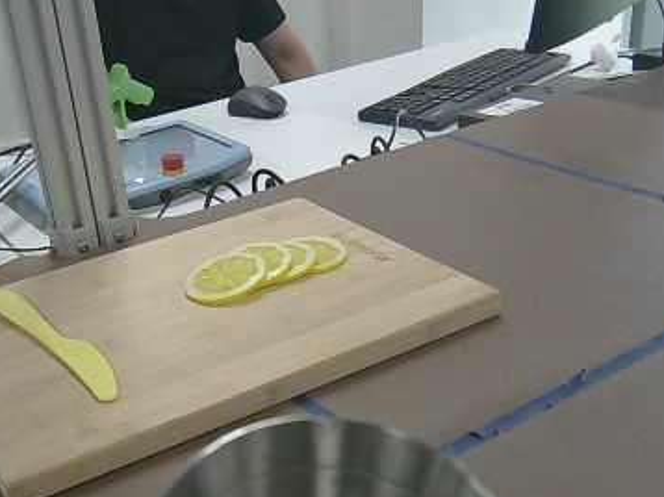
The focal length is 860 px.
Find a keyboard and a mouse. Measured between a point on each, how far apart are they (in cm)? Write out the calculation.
Keyboard: pixel (468, 84), depth ≈ 138.7 cm
Mouse: pixel (253, 104), depth ≈ 140.1 cm
Offset across the image ≈ 34.7 cm
Depth offset = 140.1 - 138.7 = 1.4 cm
Total distance = √(offset across the image² + depth offset²) = √(34.7² + 1.4²) = 34.7 cm
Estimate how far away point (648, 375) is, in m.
0.487
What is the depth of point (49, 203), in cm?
68.2
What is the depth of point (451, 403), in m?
0.482
